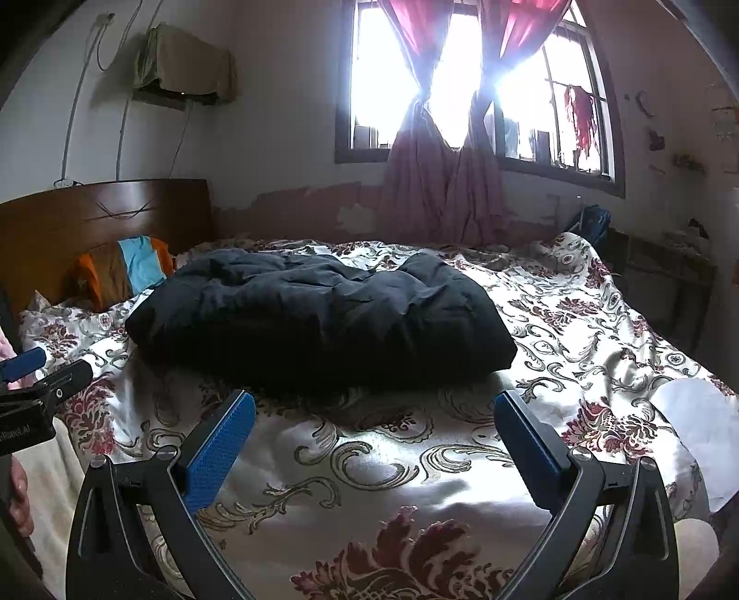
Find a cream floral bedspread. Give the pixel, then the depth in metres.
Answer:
[578, 323], 0.552 metres

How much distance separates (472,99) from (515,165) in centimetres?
44.1

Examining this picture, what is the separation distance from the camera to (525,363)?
0.387 meters

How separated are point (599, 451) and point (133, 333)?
62.4 cm

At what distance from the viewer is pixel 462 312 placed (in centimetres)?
33.7

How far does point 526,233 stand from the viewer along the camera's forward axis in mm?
1370

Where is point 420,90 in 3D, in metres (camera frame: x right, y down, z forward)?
(0.266, -1.213, 1.200)

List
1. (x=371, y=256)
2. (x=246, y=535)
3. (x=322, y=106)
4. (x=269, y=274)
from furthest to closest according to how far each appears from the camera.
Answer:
(x=322, y=106)
(x=371, y=256)
(x=269, y=274)
(x=246, y=535)

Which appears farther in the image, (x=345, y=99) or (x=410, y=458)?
(x=345, y=99)

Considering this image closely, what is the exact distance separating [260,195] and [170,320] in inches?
58.45

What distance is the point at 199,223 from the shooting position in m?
1.480

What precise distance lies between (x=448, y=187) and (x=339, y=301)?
1.247 m

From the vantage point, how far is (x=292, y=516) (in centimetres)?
19.2

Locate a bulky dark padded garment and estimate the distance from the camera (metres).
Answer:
(318, 313), 0.321 metres

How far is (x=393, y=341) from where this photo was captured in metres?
0.311

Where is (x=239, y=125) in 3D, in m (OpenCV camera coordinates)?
(-0.836, -1.180, 1.379)

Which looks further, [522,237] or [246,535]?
[522,237]

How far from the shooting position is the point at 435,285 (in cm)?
42.4

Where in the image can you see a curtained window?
[463,92]

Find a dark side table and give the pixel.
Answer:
[666,271]

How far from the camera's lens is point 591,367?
16.48 inches
